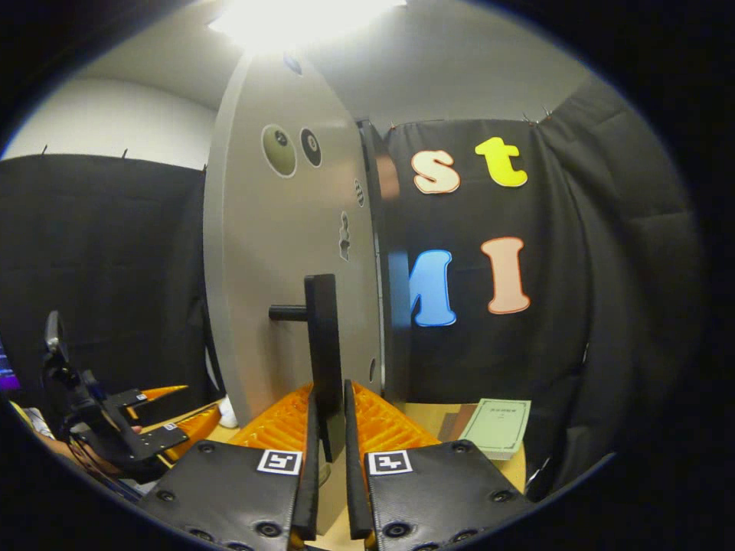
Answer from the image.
Guess how far the black door handle at (x=323, y=337) is from the lens. Give it in centimetres.
=> approx. 10.9 centimetres
If I'm looking through this camera, how far away is the spot at (x=445, y=264)? Give it in centimetres.
=> approx. 84.5 centimetres
between the green notebook at (x=497, y=425) and the spot at (x=174, y=265) which is further from camera
=> the spot at (x=174, y=265)
Tell me how far into the scene the spot at (x=302, y=374) sits, measured from the camera. Give it in centimetres.
=> approx. 13.5 centimetres
Report the depth value at the spot at (x=397, y=139). Give it in centimetres.
=> approx. 94.6 centimetres
how far apart the spot at (x=517, y=340) and the black door handle at (x=323, y=337)
Give it in centimetres.
=> approx. 86.6 centimetres
